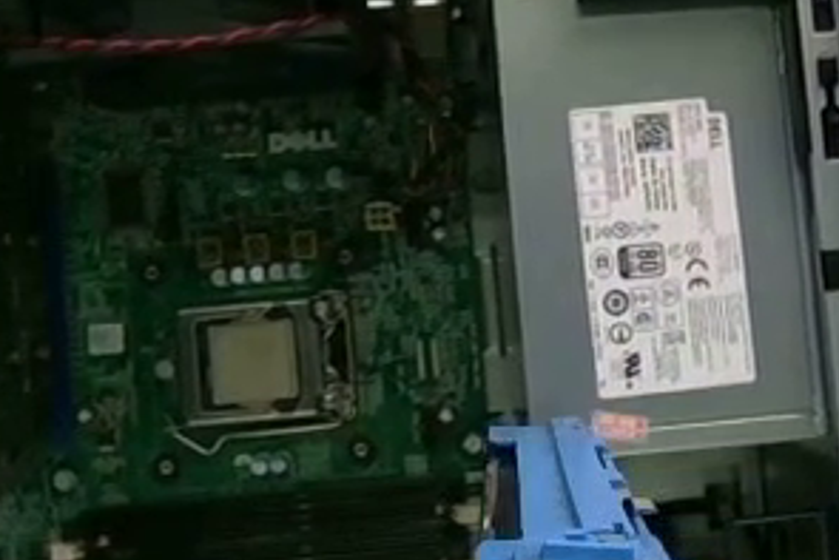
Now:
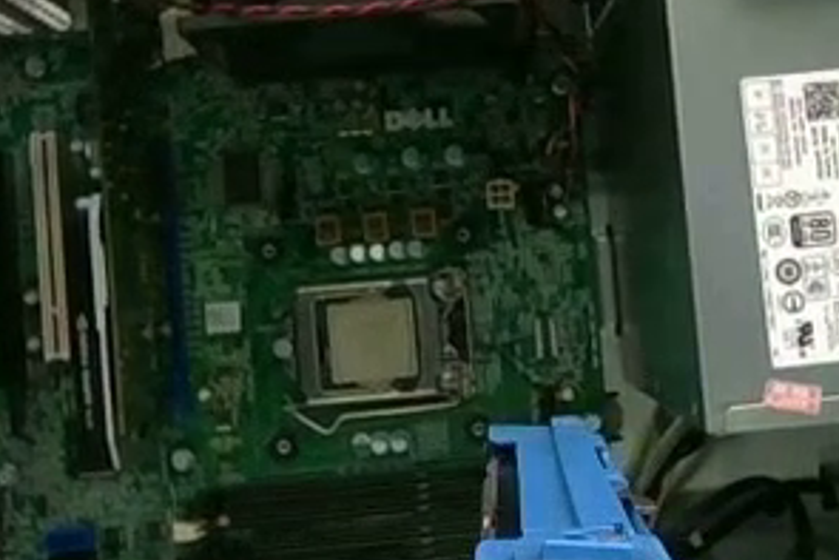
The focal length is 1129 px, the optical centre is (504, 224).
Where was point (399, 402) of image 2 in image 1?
[280, 423]
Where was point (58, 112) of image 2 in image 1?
out of view
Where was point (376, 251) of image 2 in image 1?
[257, 273]
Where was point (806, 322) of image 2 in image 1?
[633, 353]
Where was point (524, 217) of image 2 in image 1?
[405, 239]
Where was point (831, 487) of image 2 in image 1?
[715, 508]
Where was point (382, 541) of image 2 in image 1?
out of view
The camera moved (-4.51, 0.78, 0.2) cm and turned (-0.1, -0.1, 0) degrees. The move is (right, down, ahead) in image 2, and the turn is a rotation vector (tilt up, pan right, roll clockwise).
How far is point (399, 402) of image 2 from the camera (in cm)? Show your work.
Match in image 1: (280, 423)
Lens distortion: small
Corrected for the turn = (280, 423) rotated by (0.1, 0.1, 0) degrees = (282, 421)
Shift in x = 282 − 399 = -117 px
Pixels from centre = 282 − 504 = -222 px
Depth = (focal length × move right − pixels from centre × move ahead) / shift = (1129 × (-4.51) − (-222) × 0.2) / (-117) = (-5091.79 − (-44.4)) / (-117) = -5047.39 / (-117) = 43.1 cm
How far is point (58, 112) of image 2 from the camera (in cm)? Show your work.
Match in image 1: out of view, so can't triangulate
Estimated depth ≈ 42.9 cm
